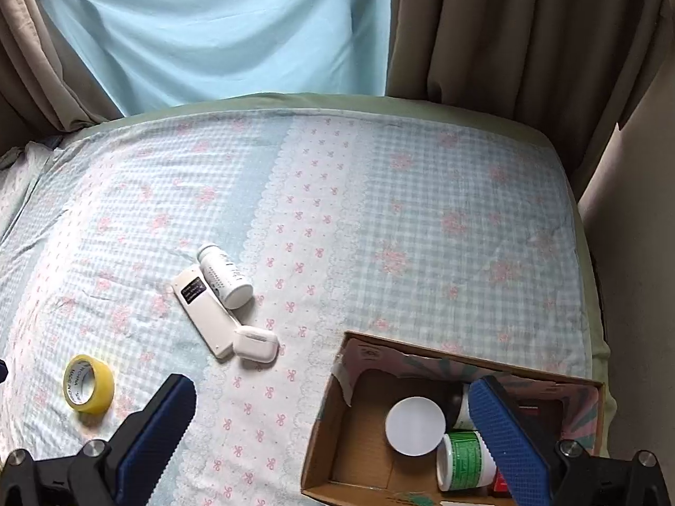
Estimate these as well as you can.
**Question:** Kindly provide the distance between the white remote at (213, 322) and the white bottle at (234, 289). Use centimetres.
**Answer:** 6.2 centimetres

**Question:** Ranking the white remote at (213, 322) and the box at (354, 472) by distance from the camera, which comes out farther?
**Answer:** The white remote

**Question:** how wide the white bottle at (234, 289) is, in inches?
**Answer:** 1.9 inches

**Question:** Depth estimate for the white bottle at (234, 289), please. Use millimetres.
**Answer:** 429 millimetres

